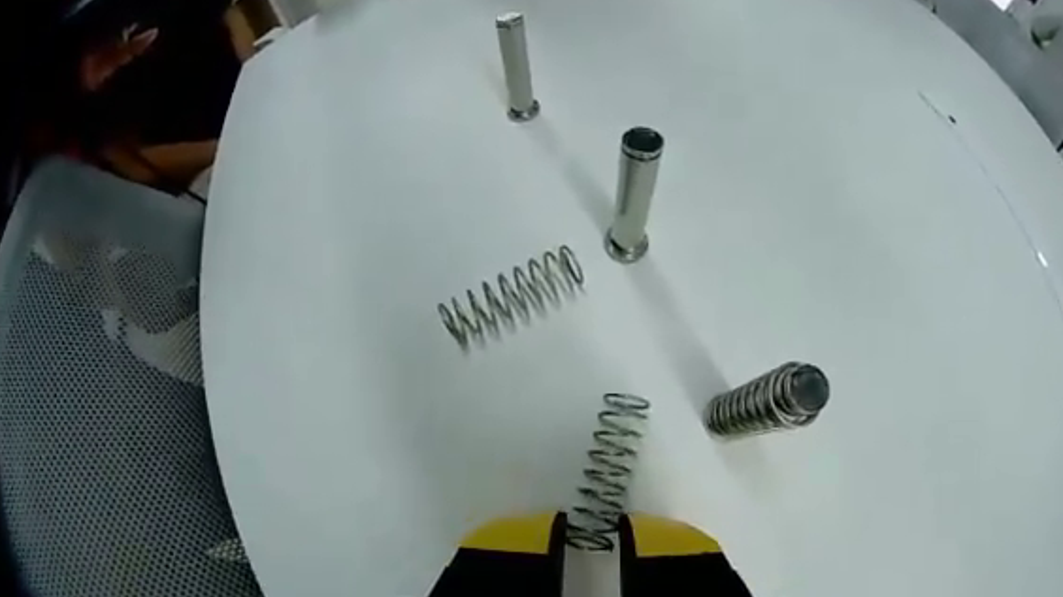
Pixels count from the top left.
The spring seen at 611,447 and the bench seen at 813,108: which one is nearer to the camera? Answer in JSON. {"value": "spring"}
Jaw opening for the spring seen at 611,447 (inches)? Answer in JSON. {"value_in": 0.6}
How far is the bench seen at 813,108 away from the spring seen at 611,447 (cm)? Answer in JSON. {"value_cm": 23.0}
